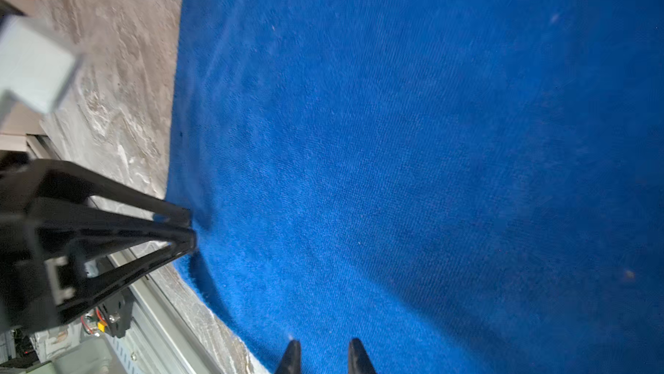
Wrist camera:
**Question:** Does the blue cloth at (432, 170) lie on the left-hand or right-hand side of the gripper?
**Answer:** right

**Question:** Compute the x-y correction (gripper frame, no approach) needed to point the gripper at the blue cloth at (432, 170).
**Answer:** right by 4.5cm; up by 5.6cm

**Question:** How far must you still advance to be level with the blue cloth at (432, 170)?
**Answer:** 3.6cm

